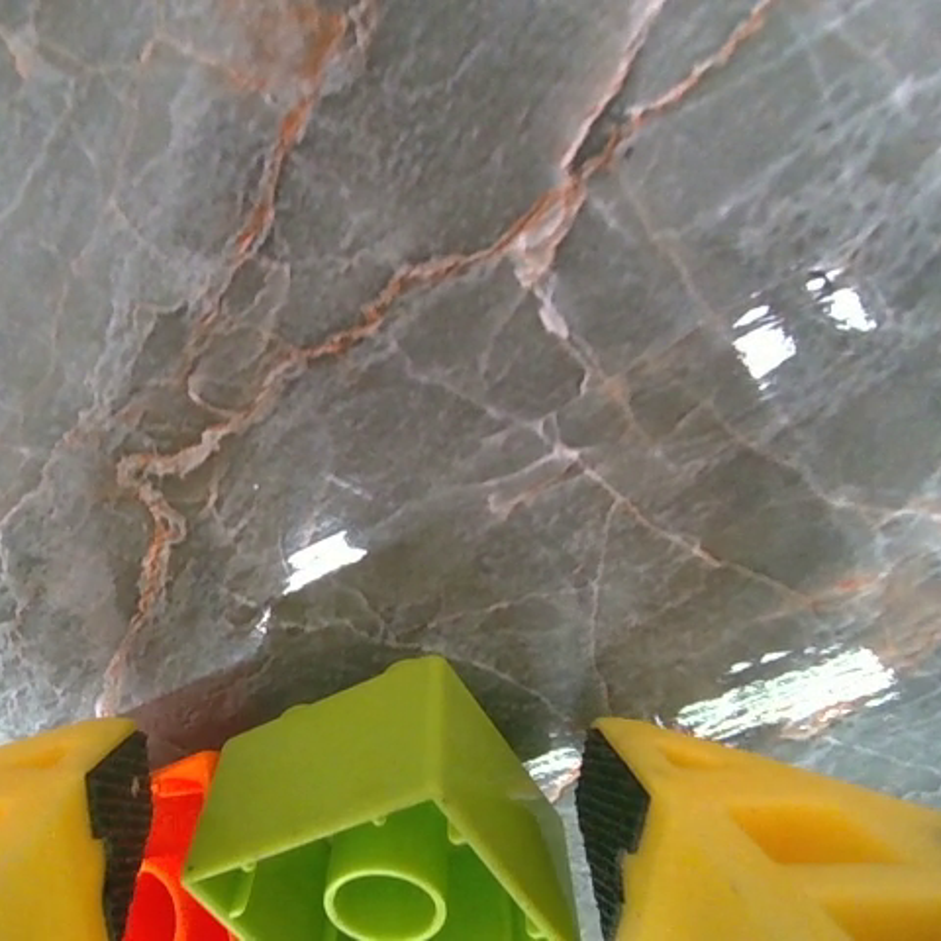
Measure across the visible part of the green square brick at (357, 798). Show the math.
Real size ≈ 4.1 cm
Edge pixels: (208, 798), (545, 798)
Apparent size = 545 - 208 = 337 px
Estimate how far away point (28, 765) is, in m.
0.077
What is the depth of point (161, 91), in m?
0.067
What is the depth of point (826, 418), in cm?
7.4
